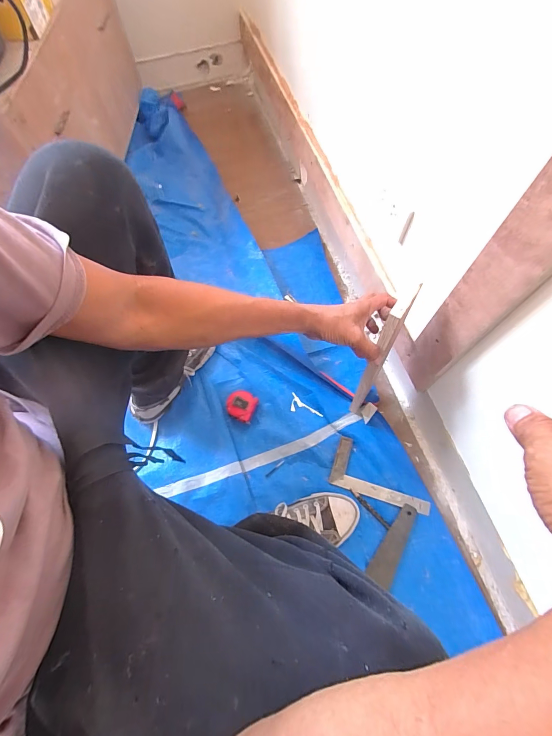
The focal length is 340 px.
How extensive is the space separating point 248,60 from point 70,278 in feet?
4.413

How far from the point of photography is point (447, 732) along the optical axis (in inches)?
5.26

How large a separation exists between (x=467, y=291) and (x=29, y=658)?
58.6 cm

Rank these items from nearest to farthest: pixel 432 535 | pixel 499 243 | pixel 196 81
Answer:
pixel 499 243 → pixel 432 535 → pixel 196 81

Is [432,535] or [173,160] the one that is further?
[173,160]

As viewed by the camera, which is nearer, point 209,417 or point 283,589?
point 283,589

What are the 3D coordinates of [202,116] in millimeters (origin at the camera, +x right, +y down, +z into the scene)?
(-262, -898, 1218)

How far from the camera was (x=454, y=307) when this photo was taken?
1.607ft

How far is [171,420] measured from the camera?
74.9 centimetres

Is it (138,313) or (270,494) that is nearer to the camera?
(138,313)

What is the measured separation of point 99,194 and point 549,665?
19.71 inches

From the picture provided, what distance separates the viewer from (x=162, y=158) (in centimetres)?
106.6

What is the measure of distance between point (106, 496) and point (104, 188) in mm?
329

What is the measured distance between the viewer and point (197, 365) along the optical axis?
0.791m

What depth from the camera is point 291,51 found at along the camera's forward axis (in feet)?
3.632

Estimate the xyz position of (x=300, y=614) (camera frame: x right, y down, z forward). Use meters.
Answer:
(0.017, 0.172, 0.234)

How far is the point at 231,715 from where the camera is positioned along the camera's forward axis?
209 millimetres

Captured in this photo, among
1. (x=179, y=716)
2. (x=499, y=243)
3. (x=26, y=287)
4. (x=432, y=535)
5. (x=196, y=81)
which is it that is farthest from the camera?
(x=196, y=81)

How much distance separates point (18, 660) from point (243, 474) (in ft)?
1.560

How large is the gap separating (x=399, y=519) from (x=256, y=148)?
1.193 m

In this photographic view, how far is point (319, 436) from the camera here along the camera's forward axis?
72.5cm

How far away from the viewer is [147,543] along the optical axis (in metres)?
0.284

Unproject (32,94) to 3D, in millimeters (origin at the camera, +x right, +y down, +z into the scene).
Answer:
(-495, -555, 691)
